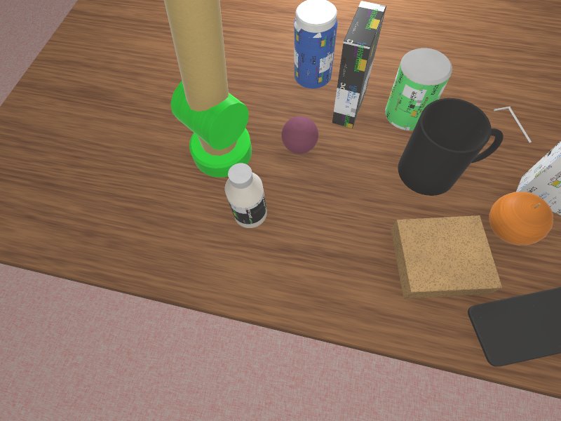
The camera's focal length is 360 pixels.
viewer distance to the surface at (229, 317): 49.7 centimetres
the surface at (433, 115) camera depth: 51.5 centimetres
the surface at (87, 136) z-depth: 62.9 centimetres
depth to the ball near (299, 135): 54.7 centimetres
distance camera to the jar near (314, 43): 56.3 centimetres
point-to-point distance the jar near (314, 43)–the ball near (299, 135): 15.0 centimetres
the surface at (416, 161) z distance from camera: 50.7 centimetres
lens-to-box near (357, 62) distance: 49.3 centimetres
